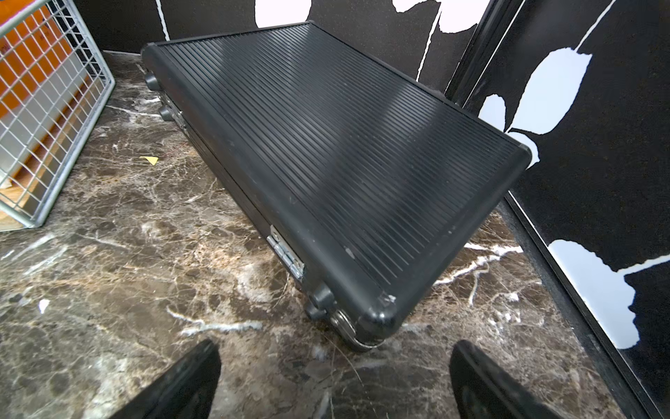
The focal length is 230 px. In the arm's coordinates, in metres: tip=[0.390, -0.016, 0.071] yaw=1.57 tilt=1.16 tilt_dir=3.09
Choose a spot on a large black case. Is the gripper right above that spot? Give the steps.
Large black case: at (364, 173)
Spot straight below the gripper: (319, 373)
Gap right in the image ~ 0.018 m
Gap up in the image ~ 0.094 m
Image right, in the arm's axes = (cos(yaw), sin(yaw)) = (cos(1.57), sin(1.57)) = (0.001, 1.000)
Image up, in the arm's axes = (-sin(yaw), cos(yaw)) = (-1.000, 0.001)
Move = gap right * image right + gap up * image up = 0.018 * (0.001, 1.000) + 0.094 * (-1.000, 0.001) = (-0.094, 0.018) m
Target = tip + move = (0.390, -0.016) + (-0.094, 0.018) = (0.296, 0.002) m
Distance to move = sqrt((-0.094)**2 + 0.018**2) = 0.096 m
Lined up (within 0.02 m)? 0.096 >= 0.02, so no
